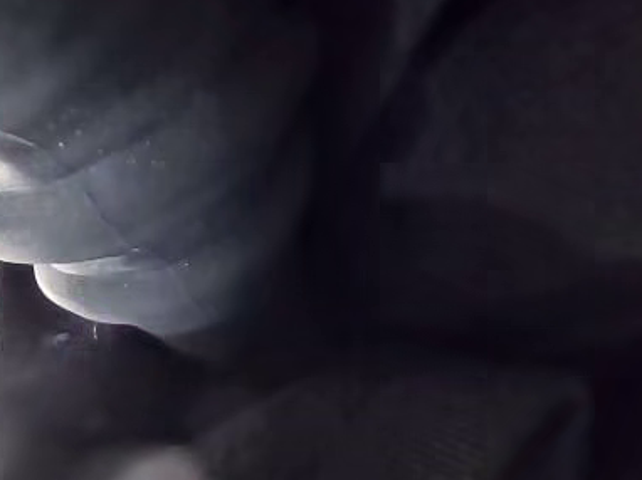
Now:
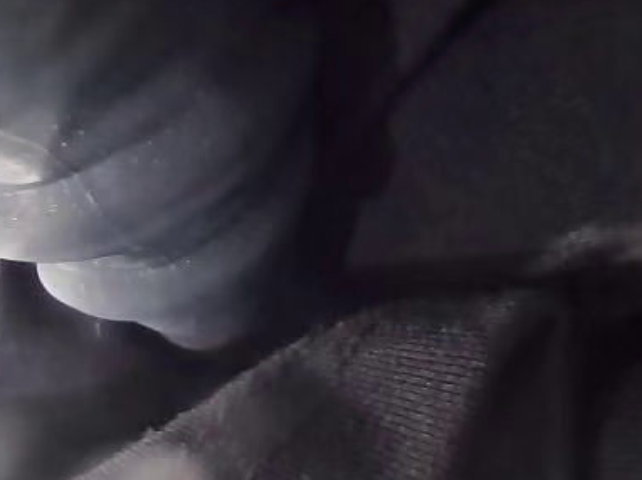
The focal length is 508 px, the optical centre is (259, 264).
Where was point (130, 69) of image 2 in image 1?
on the gripper
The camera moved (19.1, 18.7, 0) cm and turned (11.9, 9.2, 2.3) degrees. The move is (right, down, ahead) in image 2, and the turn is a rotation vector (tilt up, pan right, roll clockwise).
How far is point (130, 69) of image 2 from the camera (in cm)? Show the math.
In image 1: it moves with the camera, so can't triangulate
Estimated depth ≈ 4.9 cm
